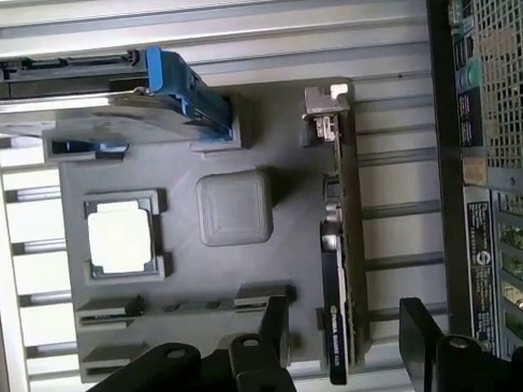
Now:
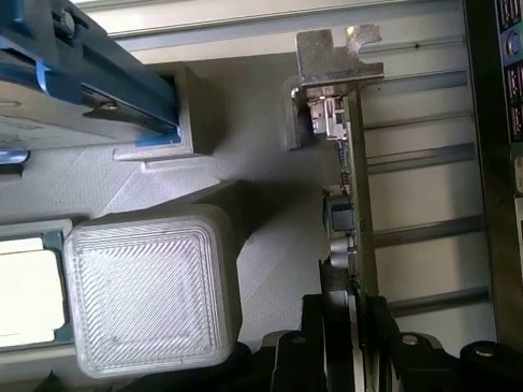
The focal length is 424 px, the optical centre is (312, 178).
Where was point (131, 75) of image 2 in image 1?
[210, 101]
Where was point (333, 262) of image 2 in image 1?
[328, 218]
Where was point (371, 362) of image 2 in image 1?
[350, 280]
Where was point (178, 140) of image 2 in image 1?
[230, 138]
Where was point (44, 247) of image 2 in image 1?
[139, 208]
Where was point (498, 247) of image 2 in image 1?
[450, 221]
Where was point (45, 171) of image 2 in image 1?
[138, 158]
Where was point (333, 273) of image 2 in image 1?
[328, 224]
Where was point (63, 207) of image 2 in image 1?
[150, 182]
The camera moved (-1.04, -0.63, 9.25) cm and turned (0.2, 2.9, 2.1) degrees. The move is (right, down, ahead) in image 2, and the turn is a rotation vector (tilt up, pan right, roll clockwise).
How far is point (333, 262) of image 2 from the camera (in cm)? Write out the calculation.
Match in image 1: (328, 218)
Lens distortion: small
With the camera's turn undone = (328, 218) rotated by (-0.2, -2.9, -2.1) degrees = (308, 219)
Parallax in y = 219 − 262 = -43 px
Pixels from centre = 219 − 178 = 41 px
Depth = (focal length × move down − pixels from centre × move ahead) / parallax = (424 × (-0.63) − 41 × 9.25) / (-43) = (-267.12 − 379.25) / (-43) = -646.37 / (-43) = 15.0 cm
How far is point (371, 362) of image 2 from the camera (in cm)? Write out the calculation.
Match in image 1: (350, 280)
Lens distortion: small
With the camera's turn undone = (350, 280) rotated by (-0.2, -2.9, -2.1) degrees = (332, 280)
Parallax in y = 280 − 362 = -82 px
Pixels from centre = 280 − 178 = 102 px
Depth = (focal length × move down − pixels from centre × move ahead) / parallax = (424 × (-0.63) − 102 × 9.25) / (-82) = (-267.12 − 943.5) / (-82) = -1210.62 / (-82) = 14.8 cm
